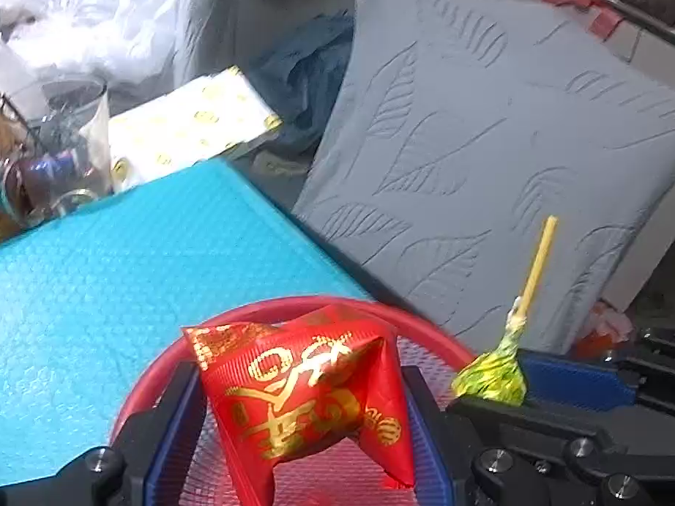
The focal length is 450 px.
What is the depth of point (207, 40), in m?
0.471
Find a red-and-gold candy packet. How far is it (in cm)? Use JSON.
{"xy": [318, 378], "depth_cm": 9.6}
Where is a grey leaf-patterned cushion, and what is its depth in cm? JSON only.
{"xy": [480, 114], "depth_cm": 46.6}
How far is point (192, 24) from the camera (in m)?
0.448
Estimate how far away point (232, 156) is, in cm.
41.2
